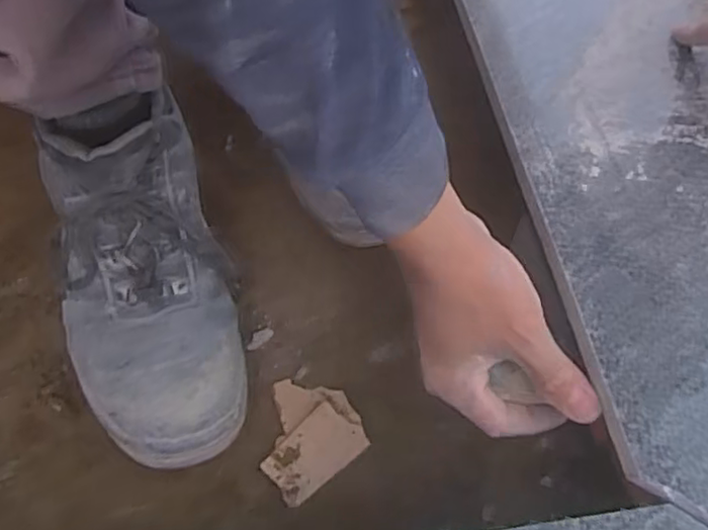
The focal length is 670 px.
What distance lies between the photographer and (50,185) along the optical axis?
0.45m

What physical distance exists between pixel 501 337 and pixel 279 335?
0.707ft

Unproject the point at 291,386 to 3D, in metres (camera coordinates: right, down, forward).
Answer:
(-0.045, 0.088, 0.481)

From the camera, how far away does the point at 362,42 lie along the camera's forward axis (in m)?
0.27

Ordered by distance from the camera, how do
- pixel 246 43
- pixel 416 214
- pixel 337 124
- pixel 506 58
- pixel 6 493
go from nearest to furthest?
pixel 246 43, pixel 337 124, pixel 416 214, pixel 6 493, pixel 506 58

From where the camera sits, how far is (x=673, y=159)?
1.357 feet

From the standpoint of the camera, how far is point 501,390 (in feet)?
1.23

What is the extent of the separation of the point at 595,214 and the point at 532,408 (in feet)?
0.39

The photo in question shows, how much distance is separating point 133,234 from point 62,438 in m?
0.15

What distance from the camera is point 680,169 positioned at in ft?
1.34

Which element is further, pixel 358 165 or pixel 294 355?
pixel 294 355

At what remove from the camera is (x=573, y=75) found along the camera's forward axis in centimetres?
45.6

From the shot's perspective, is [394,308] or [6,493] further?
[394,308]

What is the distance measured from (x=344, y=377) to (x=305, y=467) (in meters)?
0.07

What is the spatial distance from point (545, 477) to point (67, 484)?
0.32m

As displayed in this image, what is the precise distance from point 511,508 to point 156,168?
12.56 inches

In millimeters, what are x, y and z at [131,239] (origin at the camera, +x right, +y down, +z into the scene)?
(-142, -16, 426)

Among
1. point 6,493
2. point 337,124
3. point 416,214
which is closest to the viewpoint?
point 337,124

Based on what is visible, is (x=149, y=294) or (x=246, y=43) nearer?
(x=246, y=43)

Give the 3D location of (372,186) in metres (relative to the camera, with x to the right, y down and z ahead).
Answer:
(0.008, -0.035, 0.297)

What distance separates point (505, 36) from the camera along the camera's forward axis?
0.48m

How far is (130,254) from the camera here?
0.43 meters

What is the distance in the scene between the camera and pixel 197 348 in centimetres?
43.0
